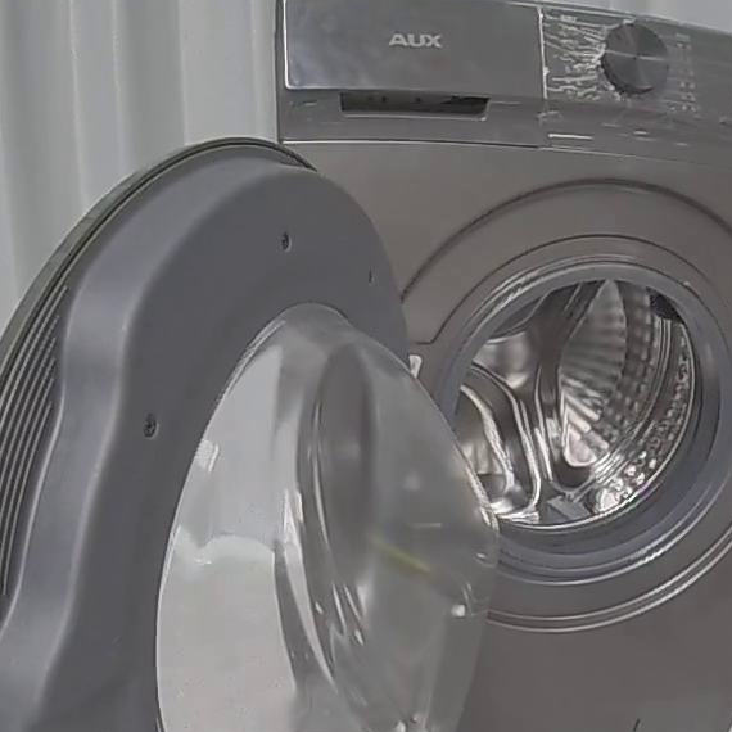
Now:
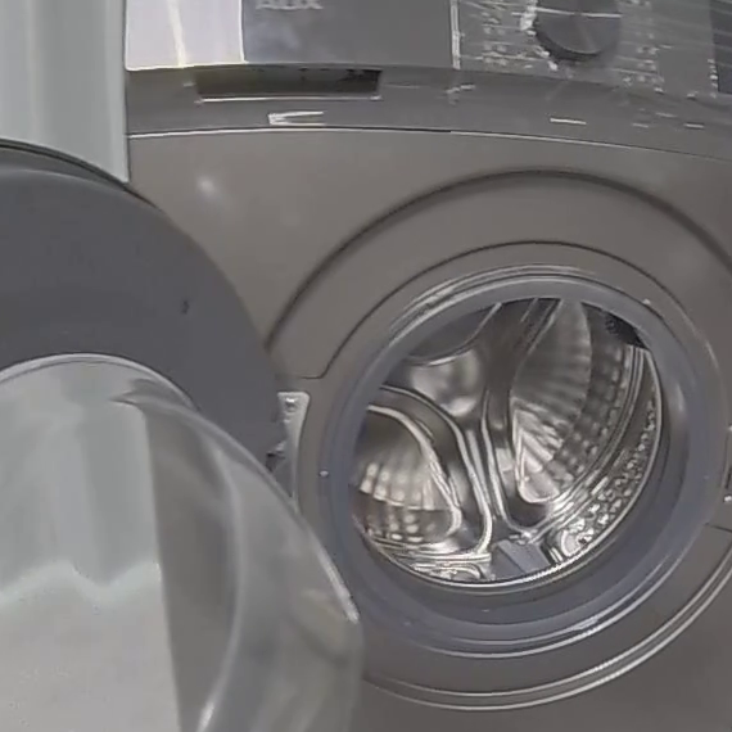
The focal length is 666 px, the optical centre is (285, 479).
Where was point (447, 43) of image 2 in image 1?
[536, 77]
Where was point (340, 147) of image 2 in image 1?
[450, 158]
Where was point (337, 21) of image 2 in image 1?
[451, 56]
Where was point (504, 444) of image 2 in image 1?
[552, 415]
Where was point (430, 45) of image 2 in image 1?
[523, 78]
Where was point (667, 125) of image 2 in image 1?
[702, 144]
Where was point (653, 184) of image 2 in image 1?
[691, 190]
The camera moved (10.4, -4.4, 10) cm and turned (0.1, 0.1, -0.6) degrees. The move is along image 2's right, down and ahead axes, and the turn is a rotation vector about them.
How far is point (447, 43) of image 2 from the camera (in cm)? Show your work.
In image 1: (536, 77)
Lens distortion: too large to triangulate
Depth by eye ≈ 37.3 cm
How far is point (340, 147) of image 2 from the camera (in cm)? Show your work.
In image 1: (450, 158)
Lens distortion: too large to triangulate
Depth by eye ≈ 41.0 cm
